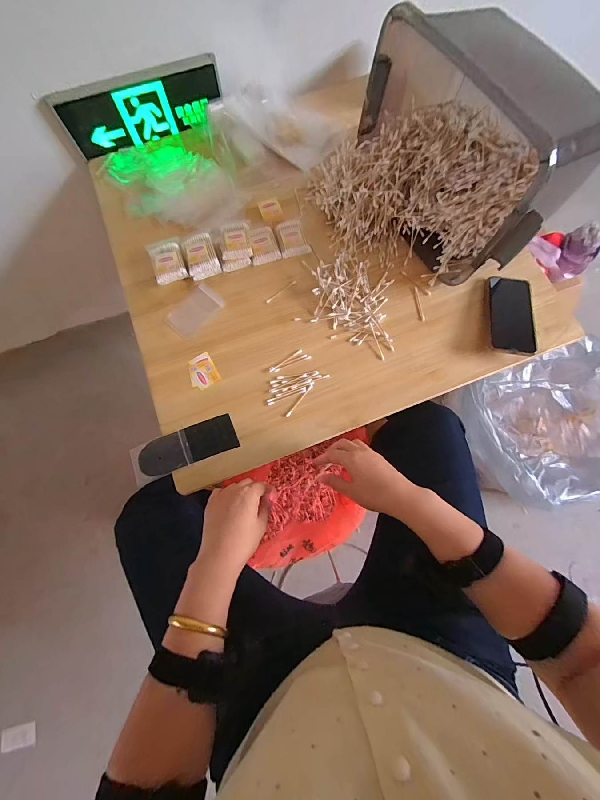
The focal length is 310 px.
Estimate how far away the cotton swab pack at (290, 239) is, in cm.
63.2
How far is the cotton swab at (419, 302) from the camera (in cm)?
60.1
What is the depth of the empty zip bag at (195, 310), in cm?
60.4
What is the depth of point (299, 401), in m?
0.548
